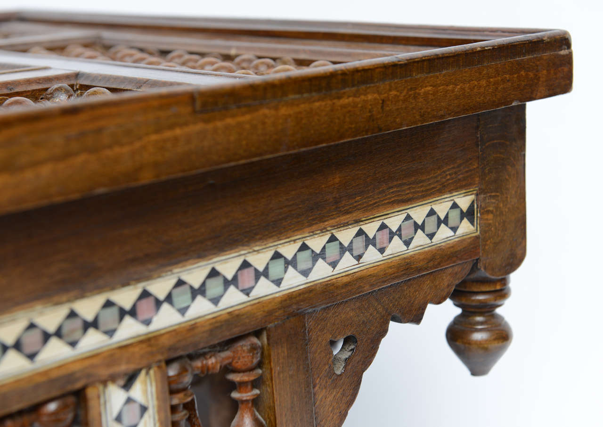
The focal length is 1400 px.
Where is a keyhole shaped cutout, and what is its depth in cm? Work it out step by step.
Location: (342, 352)
Endpoints: (335, 373), (349, 335)
Apparent span = sqrt((349 - 335)^2 + (373 - 335)^2) = 40 px
Actual span: about 1.7 cm
Distance from the camera = focal length * actual span / apparent span = 1400 * 1.7 / 40 = 59.5 cm
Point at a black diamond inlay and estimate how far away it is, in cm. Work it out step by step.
Location: (304, 260)
Endpoints: (300, 274), (307, 245)
Apparent span = sqrt((307 - 300)^2 + (274 - 245)^2) = 30 px
Actual span: about 1.2 cm
Distance from the camera = focal length * actual span / apparent span = 1400 * 1.2 / 30 = 56.0 cm
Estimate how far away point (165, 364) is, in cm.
54.2
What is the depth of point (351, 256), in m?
0.584
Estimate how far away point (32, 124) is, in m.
0.473
